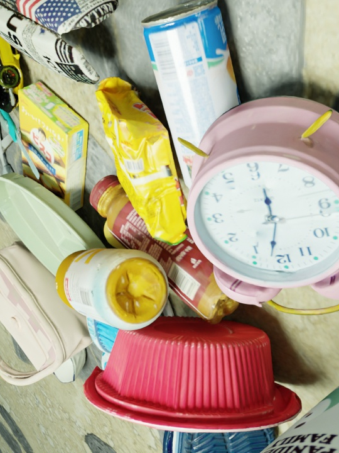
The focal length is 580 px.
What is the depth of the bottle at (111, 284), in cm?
55.4
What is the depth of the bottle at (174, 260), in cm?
54.1
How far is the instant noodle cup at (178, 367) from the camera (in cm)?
52.0
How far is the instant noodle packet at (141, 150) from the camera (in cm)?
47.5
